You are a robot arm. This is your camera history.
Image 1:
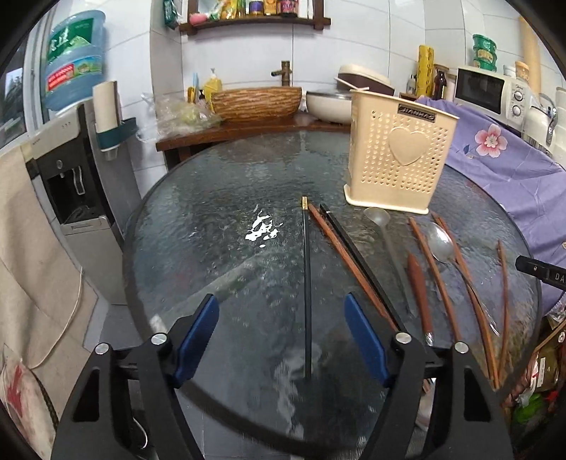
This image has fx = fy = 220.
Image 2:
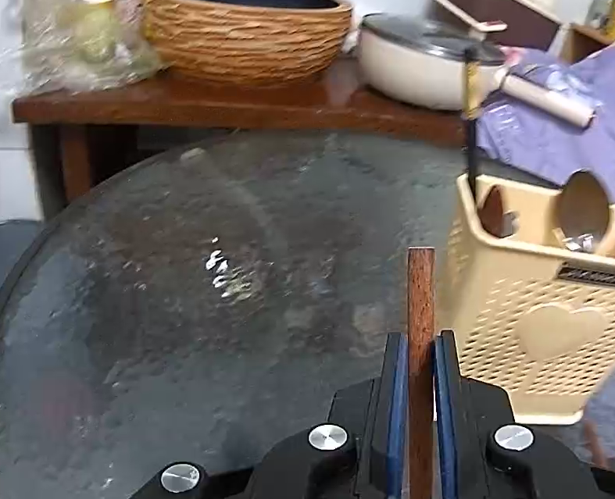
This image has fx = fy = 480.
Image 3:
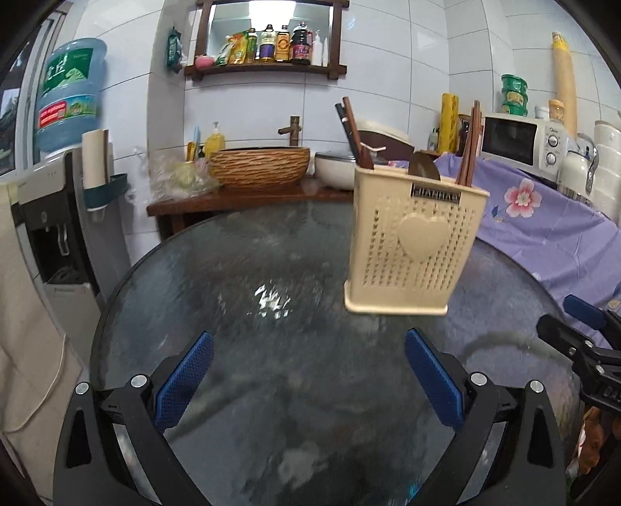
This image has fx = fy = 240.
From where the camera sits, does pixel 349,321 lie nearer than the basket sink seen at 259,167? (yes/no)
Yes.

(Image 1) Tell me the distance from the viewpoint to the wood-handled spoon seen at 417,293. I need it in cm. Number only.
16.5

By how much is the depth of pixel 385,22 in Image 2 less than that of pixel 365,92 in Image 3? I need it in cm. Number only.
17.0

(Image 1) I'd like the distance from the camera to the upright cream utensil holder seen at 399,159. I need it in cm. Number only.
23.0

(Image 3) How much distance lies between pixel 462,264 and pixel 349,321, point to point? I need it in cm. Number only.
14.2

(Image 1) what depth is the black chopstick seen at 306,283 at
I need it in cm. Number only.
19.2

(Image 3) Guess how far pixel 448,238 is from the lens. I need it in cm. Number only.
20.9

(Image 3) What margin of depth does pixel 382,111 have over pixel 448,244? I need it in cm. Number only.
82.0

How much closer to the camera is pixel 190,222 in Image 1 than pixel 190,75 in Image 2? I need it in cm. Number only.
48.4

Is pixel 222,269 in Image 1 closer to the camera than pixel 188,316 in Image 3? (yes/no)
Yes.

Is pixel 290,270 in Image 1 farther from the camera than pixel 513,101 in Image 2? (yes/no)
No.

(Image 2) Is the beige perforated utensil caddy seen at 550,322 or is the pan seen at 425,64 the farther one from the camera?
pan

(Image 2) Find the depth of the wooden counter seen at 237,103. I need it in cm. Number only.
71.7

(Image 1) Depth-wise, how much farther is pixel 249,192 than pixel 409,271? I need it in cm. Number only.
13.3

